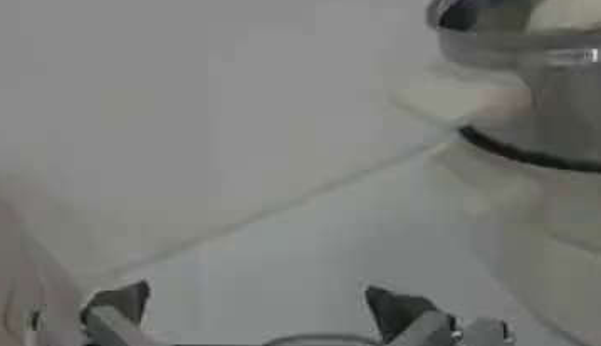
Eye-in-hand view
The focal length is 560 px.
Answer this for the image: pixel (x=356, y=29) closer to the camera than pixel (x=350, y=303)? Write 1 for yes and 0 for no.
0
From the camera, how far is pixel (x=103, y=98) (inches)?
Approx. 24.3 in.
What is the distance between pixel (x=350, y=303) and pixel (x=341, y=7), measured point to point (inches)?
Approx. 13.3 in.
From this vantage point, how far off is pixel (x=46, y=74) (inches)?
Approx. 23.3 in.
